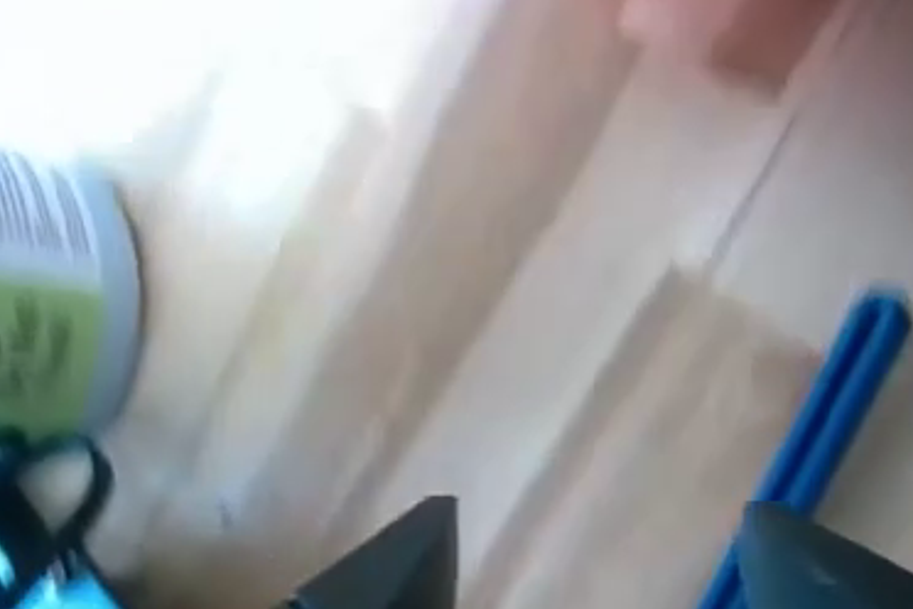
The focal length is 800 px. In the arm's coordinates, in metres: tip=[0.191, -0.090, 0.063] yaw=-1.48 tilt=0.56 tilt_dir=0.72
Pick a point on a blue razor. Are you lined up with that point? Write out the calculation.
Blue razor: pixel (796, 472)
Where the gripper would land: (684, 514)
Gap right in the picture ≈ 0.025 m
Gap up in the picture ≈ 0.010 m
Picture right, in the arm's axes = (cos(yaw), sin(yaw)) = (cos(-1.48), sin(-1.48)) = (0.091, -0.996)
Picture up, in the arm's axes = (-sin(yaw), cos(yaw)) = (0.996, 0.091)
Move = gap right * picture right + gap up * picture up = 0.025 * (0.091, -0.996) + 0.010 * (0.996, 0.091) = (0.012, -0.024) m
Goal = tip + move = (0.191, -0.090) + (0.012, -0.024) = (0.203, -0.114) m
Length of the move = sqrt(0.012^2 + (-0.024)^2) = 0.027 m
Lined up (within 0.02 m)? 0.027 >= 0.02, so no
